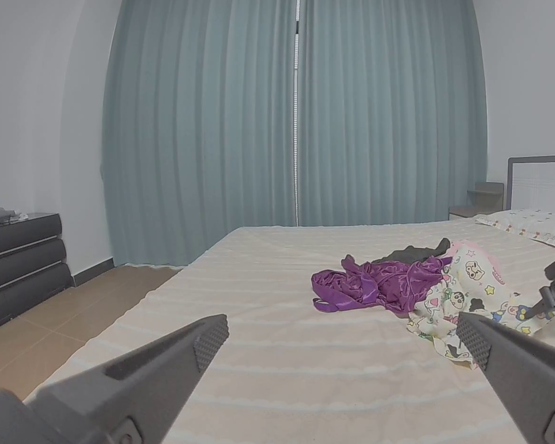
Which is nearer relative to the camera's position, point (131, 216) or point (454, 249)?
point (454, 249)

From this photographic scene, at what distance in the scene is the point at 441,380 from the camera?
299 mm

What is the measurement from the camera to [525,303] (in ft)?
1.174

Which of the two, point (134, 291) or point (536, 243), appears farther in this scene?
point (134, 291)

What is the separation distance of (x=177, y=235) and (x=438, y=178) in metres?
2.153

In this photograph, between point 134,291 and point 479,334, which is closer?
point 479,334

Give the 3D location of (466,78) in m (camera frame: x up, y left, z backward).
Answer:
(1.205, -1.522, -1.418)

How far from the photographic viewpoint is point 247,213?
1.841 m

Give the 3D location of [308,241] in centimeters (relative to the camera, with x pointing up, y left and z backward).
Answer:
(-9.8, -15.1, -119.8)

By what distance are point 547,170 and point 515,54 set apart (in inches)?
36.74

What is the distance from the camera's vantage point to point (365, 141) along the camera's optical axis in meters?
1.647

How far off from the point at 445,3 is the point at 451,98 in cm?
95.0

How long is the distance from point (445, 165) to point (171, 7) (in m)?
2.711

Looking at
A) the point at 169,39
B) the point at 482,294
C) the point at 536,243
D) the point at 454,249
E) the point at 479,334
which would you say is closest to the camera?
the point at 479,334

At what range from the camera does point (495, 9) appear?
0.990m

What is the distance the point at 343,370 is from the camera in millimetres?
385

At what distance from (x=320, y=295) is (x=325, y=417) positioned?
0.363m

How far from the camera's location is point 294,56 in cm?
158.3

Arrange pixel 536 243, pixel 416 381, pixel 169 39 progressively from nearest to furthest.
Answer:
pixel 416 381 → pixel 536 243 → pixel 169 39

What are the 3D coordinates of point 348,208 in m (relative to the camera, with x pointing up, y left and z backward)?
(0.098, -0.520, -1.755)

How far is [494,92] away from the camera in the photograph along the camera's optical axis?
1.292 m

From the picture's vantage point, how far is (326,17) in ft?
4.885

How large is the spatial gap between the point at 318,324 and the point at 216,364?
231 millimetres
